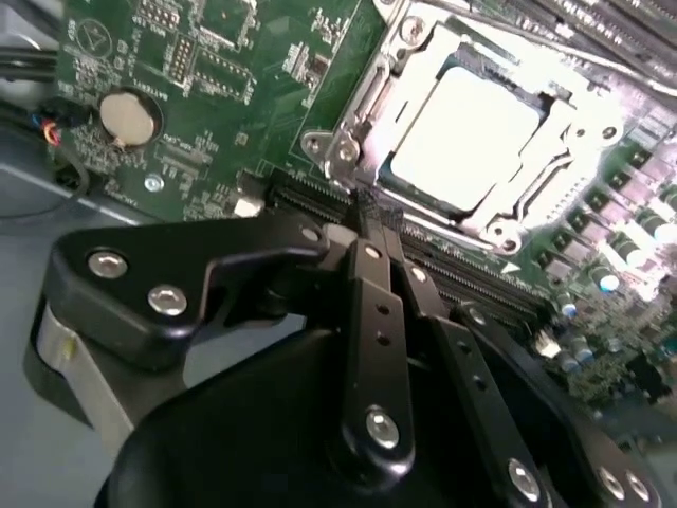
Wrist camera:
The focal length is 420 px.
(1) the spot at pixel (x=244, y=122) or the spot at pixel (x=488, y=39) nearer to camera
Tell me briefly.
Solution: The spot at pixel (x=488, y=39) sits closer.
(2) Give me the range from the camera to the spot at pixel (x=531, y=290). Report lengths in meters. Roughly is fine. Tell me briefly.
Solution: I'd estimate 0.19 metres.
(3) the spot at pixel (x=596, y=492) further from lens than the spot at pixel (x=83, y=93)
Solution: No.
